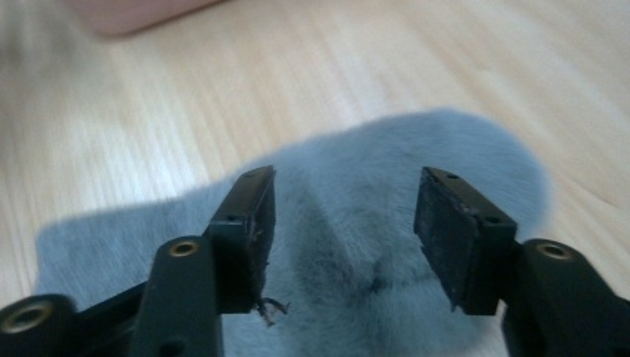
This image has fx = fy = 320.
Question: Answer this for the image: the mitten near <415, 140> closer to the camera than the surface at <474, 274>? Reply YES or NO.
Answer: NO

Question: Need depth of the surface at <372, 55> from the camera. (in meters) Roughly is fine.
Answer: Roughly 0.21 meters from the viewpoint.

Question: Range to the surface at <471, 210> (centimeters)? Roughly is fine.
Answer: It's 7 centimeters away.

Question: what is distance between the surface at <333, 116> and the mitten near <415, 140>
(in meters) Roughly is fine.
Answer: roughly 0.05 meters

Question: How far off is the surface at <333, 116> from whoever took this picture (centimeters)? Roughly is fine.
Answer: Roughly 19 centimeters.

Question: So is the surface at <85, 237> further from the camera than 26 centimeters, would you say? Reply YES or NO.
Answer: NO

